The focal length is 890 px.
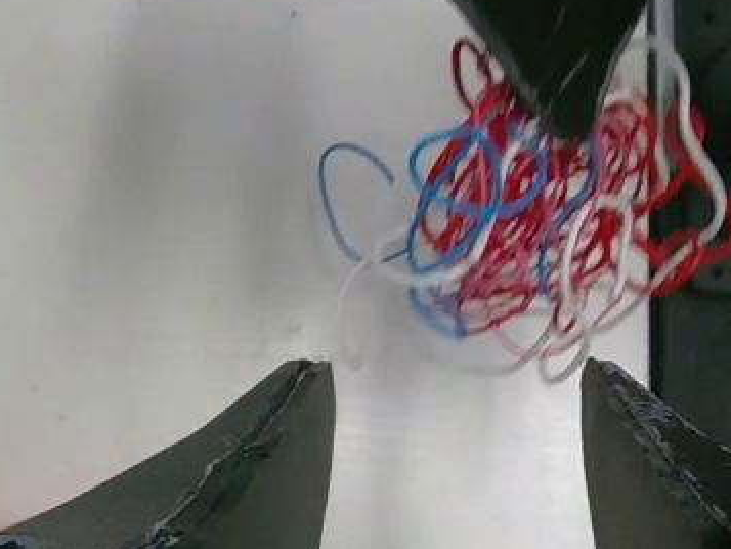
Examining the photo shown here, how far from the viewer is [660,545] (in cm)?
8.8

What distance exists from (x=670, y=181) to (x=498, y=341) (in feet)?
0.394

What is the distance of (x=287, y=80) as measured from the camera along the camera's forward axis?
42.8cm

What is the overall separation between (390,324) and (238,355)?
0.223ft

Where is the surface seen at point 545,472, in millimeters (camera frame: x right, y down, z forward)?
(82, 89, 396)

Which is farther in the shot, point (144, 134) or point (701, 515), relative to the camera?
point (144, 134)

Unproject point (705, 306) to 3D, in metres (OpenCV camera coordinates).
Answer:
(0.167, 0.016, 0.421)

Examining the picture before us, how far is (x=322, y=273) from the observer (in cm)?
40.8

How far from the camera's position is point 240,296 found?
40.2cm

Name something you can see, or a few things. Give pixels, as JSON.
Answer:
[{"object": "cables", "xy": [537, 214]}]

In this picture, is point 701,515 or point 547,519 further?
point 547,519

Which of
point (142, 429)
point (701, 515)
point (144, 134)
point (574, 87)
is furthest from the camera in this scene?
point (144, 134)

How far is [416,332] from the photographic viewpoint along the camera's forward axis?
40.5 centimetres

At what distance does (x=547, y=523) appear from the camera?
0.391m

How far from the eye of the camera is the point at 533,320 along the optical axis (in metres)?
0.411

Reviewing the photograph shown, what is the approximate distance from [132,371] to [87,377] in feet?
0.060

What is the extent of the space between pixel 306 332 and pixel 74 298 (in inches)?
3.90

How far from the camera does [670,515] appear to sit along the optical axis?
83 mm
